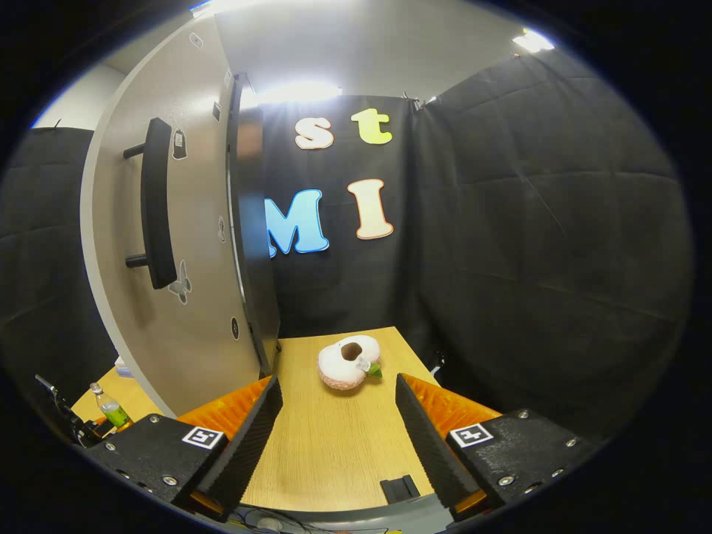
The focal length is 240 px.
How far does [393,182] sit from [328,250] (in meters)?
0.465

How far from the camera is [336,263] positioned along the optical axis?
1007mm

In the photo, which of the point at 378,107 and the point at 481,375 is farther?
the point at 378,107

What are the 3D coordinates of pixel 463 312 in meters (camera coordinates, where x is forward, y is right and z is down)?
(0.835, 0.416, 0.195)

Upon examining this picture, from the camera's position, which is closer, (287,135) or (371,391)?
(371,391)

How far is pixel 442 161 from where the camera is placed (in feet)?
2.911

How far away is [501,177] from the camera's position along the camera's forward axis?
0.649m

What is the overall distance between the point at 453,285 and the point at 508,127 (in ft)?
2.375

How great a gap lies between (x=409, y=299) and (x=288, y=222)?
25.87 inches

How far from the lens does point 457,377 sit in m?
0.914

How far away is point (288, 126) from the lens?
948 millimetres

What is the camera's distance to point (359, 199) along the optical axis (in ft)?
3.295

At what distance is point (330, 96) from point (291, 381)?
1487 millimetres

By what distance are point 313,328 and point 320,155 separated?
0.901m

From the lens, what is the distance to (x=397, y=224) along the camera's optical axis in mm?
1028

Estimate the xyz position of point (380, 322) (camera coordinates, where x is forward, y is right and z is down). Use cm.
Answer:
(105.4, 11.3, 28.6)

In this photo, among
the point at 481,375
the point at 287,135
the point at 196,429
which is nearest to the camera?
the point at 196,429

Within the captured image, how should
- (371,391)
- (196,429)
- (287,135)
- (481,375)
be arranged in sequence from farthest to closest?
(287,135), (481,375), (371,391), (196,429)

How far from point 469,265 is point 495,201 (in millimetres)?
286

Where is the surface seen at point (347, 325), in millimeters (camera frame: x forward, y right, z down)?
(1030, -36, 299)

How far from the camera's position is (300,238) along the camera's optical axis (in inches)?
38.33

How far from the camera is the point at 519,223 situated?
0.619m
